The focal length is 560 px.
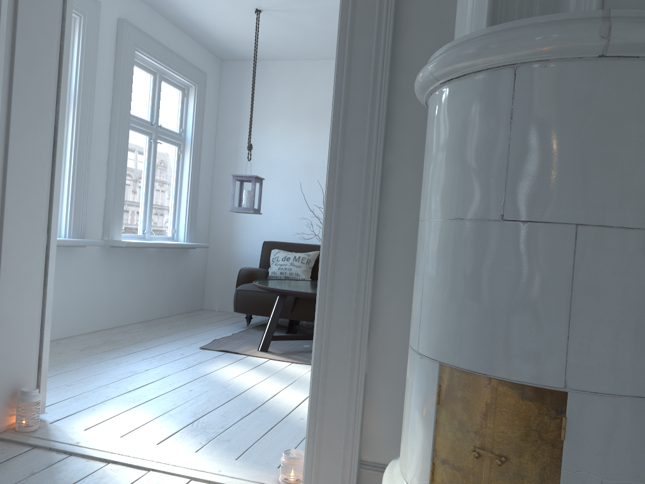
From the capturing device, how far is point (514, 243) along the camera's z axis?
1.11 m

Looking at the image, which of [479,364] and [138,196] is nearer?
[479,364]

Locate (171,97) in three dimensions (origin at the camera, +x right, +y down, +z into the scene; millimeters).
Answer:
(-1489, -1516, 5490)

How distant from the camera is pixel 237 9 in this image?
4.82 m

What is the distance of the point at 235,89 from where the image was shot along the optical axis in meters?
6.24

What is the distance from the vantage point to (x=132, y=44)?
4604mm

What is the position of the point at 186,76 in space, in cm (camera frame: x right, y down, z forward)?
(-133, -172, 547)

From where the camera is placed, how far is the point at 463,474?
1172 mm

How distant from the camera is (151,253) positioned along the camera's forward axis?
5237mm

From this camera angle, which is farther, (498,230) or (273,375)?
(273,375)

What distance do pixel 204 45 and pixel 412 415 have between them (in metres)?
5.35

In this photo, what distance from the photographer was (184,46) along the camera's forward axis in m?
5.50

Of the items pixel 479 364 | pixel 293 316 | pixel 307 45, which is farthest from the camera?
pixel 307 45

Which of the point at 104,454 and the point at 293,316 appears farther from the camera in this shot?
the point at 293,316

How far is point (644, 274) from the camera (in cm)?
104

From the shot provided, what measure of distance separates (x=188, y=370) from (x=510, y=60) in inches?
115

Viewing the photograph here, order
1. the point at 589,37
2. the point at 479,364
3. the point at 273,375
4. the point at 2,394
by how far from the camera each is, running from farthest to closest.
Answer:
the point at 273,375
the point at 2,394
the point at 479,364
the point at 589,37

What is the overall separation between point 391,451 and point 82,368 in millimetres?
2282

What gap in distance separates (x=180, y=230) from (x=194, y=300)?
2.84ft

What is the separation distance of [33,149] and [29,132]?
0.07 metres

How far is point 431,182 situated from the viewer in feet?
4.33

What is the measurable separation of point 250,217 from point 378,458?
462 cm

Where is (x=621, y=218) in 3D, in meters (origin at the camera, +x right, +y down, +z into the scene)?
(0.56, -0.06, 1.04)
